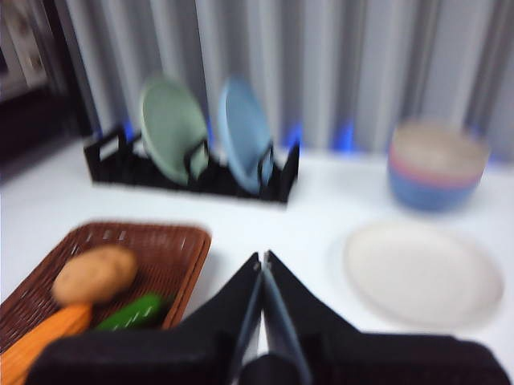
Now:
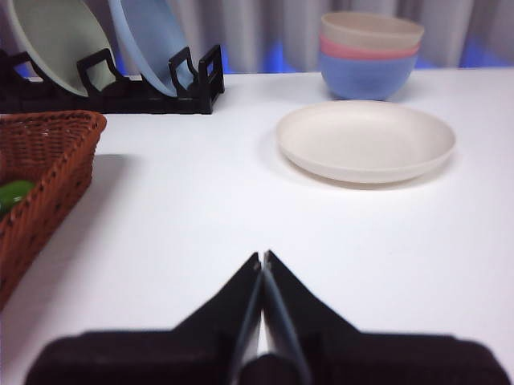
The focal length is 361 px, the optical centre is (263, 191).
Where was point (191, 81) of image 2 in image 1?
[271, 171]
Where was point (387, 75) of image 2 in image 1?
[450, 198]
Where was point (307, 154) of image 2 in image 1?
[369, 274]
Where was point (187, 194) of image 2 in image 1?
hidden
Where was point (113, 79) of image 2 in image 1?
[206, 162]
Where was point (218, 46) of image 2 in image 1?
[297, 145]
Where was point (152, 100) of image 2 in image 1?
[238, 190]
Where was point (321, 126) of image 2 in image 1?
[384, 241]
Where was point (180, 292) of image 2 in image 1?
out of view
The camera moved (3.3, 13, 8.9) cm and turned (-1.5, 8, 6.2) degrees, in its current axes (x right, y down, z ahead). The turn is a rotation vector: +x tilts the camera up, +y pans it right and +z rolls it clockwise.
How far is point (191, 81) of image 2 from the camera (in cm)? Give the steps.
Match in image 1: (271, 171)
Lens distortion: small
With the camera's turn undone = (271, 171) rotated by (1.5, -8, -6.2) degrees = (218, 163)
Disparity in y = 163 - 81 = 82 px
Pixels from centre = 163 - 191 = -28 px
Depth = (focal length · move down - pixels from centre · move ahead) / disparity = (361 · 13 - (-28) · 8.9) / 82 = (4693 - (-249.2)) / 82 = 4942.2 / 82 = 60.3 cm
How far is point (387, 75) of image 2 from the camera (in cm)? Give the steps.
Match in image 1: (450, 198)
Lens distortion: small
With the camera's turn undone = (450, 198) rotated by (1.5, -8, -6.2) degrees = (389, 172)
Disparity in y = 172 - 75 = 97 px
Pixels from centre = 172 - 191 = -19 px
Depth = (focal length · move down - pixels from centre · move ahead) / disparity = (361 · 13 - (-19) · 8.9) / 97 = (4693 - (-169.1)) / 97 = 4862.1 / 97 = 50.1 cm
